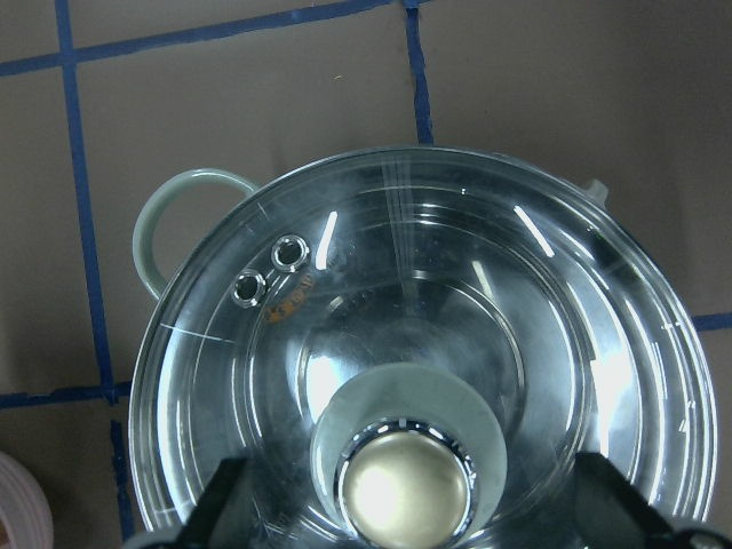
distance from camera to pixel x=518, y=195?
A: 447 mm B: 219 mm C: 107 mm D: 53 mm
B: 219 mm
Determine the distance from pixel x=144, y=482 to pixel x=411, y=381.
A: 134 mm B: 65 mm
A: 134 mm
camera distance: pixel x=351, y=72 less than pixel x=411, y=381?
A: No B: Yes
A: No
